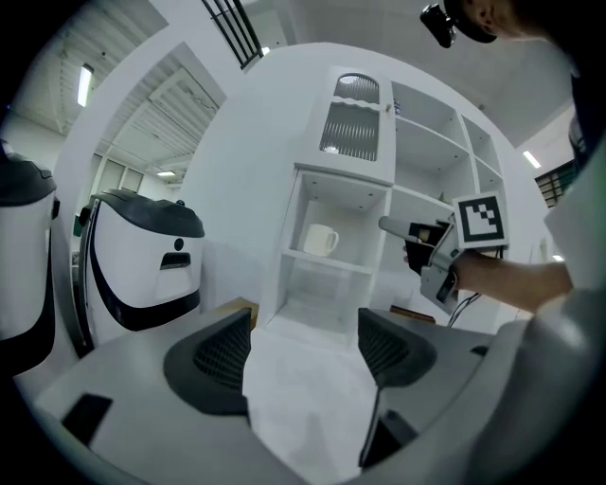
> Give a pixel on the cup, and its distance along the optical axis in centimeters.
<321, 240>, 42 centimeters
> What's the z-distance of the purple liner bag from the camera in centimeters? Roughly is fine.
No purple liner bag in view.
